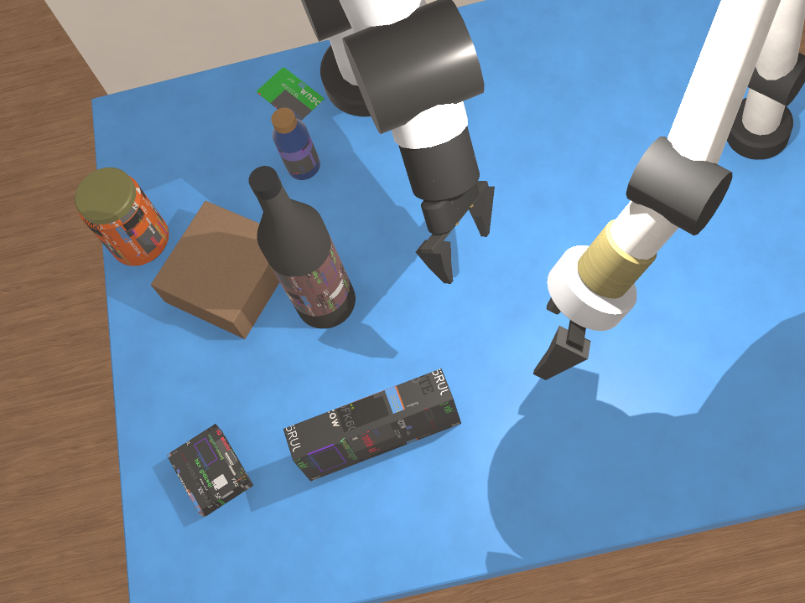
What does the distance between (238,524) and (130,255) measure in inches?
14.95

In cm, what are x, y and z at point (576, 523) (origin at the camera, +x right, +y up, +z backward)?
(19.3, -24.7, -120.2)

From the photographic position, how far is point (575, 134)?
4.622ft

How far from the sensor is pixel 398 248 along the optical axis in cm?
137.8

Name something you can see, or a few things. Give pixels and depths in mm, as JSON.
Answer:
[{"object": "bottle", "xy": [301, 254], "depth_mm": 1174}, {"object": "card", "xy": [290, 94], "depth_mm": 1502}]

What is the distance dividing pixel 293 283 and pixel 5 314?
1.456 meters

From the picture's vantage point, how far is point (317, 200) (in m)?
1.425

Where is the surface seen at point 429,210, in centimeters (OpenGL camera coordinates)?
(2.7, 9.2, -109.2)

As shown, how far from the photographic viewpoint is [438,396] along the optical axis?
119.4cm

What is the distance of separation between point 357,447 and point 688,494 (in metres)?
0.370

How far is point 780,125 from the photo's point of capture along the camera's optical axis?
52.38 inches

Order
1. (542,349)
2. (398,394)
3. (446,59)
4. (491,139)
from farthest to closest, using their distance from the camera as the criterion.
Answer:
(491,139) > (542,349) > (398,394) > (446,59)

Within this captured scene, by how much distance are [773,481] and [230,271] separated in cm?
68.0

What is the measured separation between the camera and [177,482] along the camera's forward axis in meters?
1.292

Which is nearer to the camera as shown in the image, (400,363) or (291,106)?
(400,363)

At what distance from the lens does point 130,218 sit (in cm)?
132.8

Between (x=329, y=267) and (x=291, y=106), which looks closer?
(x=329, y=267)

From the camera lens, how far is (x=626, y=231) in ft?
3.018
